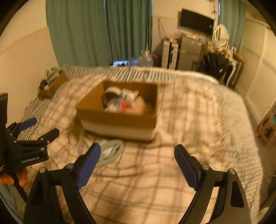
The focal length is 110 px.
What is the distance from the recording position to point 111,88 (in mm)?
397

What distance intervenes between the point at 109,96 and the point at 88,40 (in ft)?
4.856

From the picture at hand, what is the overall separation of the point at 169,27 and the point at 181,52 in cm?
64.7

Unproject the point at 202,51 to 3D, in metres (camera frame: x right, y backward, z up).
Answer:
(1.342, -1.597, 1.335)

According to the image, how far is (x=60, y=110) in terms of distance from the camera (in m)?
0.381

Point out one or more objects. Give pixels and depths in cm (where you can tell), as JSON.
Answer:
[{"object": "coiled white cable", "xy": [110, 152]}, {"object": "white toy", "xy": [128, 97], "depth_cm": 35.3}]

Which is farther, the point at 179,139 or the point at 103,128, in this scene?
the point at 179,139

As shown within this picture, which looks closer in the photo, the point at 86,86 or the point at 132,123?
the point at 132,123

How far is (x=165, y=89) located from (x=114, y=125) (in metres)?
0.295

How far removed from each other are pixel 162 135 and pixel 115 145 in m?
0.137

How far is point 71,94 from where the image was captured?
1.383 feet

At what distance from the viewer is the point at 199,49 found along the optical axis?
148.5 cm

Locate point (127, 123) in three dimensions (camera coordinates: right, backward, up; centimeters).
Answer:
(-2.5, -25.0, -2.0)

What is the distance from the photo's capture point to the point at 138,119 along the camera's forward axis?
0.235m

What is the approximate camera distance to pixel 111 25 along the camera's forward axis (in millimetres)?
1601

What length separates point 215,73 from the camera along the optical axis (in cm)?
102.4

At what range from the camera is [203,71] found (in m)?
1.165

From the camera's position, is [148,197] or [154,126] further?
[154,126]
